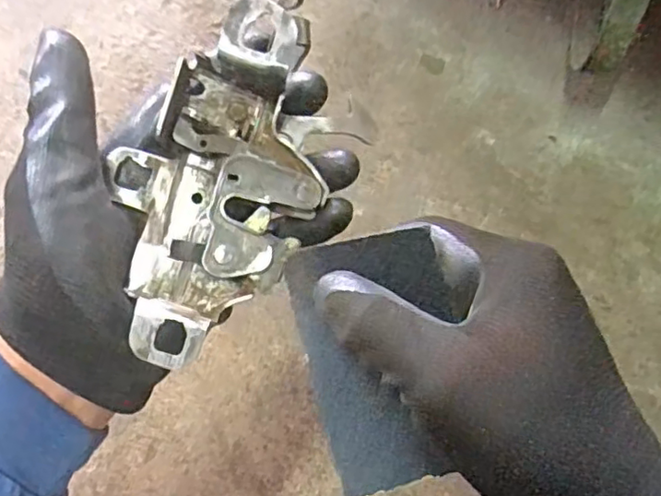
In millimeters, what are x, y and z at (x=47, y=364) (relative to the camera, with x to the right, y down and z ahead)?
(-115, 48, 242)

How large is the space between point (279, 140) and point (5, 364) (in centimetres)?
14.9

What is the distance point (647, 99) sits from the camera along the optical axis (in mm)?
943

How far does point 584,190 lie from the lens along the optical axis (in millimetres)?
871

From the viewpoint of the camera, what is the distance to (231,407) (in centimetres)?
76.9

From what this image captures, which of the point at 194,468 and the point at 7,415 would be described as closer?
the point at 7,415

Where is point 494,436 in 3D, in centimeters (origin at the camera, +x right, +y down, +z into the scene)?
(5.6, 6.5, 20.3)

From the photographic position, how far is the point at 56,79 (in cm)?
25.8

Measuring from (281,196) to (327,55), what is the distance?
0.770 metres

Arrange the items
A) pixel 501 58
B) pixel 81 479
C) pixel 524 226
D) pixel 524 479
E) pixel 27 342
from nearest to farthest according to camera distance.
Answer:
pixel 524 479 → pixel 27 342 → pixel 81 479 → pixel 524 226 → pixel 501 58

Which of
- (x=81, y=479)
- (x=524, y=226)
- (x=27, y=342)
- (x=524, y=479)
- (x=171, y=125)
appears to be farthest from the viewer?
(x=524, y=226)

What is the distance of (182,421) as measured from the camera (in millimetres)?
766

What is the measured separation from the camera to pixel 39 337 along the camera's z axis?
0.786 ft

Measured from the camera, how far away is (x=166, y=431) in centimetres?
76.1

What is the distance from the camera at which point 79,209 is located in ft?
0.808

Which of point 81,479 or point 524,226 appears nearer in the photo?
point 81,479

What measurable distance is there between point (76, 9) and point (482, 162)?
2.295 feet

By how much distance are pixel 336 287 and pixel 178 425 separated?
59.2 cm

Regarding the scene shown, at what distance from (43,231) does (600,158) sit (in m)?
0.835

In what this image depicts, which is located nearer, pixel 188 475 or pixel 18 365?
pixel 18 365

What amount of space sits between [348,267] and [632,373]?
2.142 ft

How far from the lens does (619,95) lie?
3.108 ft

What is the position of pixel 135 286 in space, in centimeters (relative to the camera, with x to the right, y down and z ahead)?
(-8.7, 1.8, 27.0)
